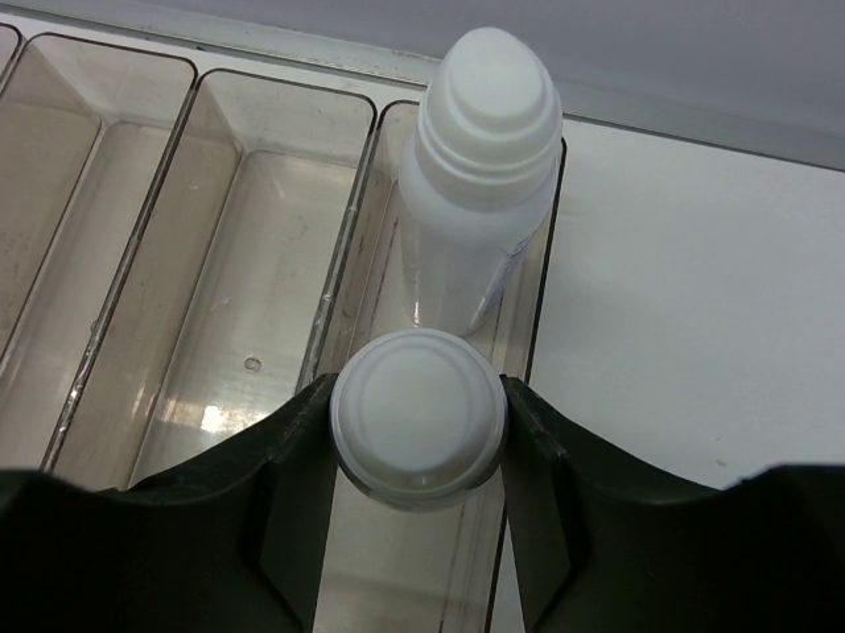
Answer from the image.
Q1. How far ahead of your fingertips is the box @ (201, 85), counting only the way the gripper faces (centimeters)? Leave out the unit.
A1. 13.5

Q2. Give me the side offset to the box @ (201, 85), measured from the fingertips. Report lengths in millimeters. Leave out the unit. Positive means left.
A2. 93

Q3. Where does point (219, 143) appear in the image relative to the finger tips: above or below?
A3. above

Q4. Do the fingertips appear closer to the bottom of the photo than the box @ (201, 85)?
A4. yes

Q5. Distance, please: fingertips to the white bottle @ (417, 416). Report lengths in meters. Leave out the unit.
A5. 0.038

